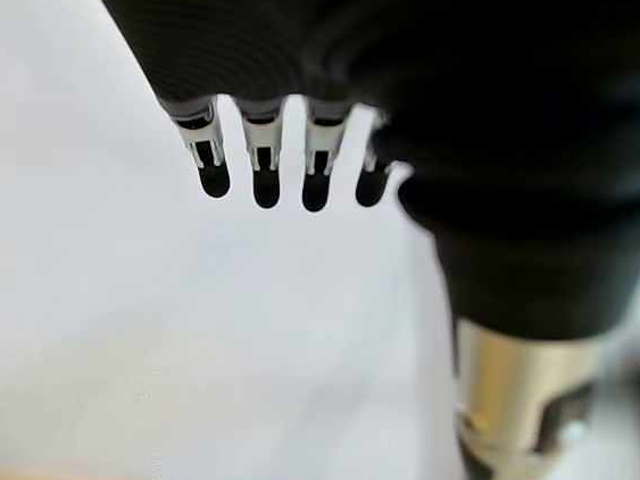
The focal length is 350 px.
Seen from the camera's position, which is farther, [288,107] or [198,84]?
[288,107]

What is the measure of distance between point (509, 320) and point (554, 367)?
0.019 m

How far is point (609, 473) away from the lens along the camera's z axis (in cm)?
23.3

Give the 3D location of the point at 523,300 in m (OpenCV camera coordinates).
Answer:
(0.038, 0.012, 0.067)

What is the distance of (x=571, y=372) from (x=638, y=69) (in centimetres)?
7.8

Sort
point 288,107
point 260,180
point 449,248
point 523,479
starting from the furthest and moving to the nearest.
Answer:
1. point 288,107
2. point 260,180
3. point 523,479
4. point 449,248

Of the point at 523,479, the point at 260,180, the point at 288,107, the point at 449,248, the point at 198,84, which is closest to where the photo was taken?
the point at 449,248

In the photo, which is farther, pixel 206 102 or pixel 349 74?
pixel 206 102

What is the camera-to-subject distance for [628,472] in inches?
9.34

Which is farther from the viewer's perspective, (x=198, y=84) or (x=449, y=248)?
(x=198, y=84)

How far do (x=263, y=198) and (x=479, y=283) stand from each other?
137mm

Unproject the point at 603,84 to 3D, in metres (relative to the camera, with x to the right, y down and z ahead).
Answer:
(0.027, -0.015, 0.035)

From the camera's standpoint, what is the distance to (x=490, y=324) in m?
0.074

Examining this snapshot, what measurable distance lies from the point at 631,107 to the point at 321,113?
8.3 centimetres

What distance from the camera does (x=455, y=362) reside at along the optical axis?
25.9cm

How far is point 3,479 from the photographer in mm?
144

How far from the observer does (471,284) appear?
0.070 meters

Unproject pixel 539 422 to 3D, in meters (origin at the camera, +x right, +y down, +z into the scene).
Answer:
(0.058, 0.049, 0.093)

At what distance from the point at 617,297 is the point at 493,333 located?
22 millimetres

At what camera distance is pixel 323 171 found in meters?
0.160

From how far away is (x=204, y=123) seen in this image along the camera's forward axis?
0.126 metres

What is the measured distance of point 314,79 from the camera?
67mm

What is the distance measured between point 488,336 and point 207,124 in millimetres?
110
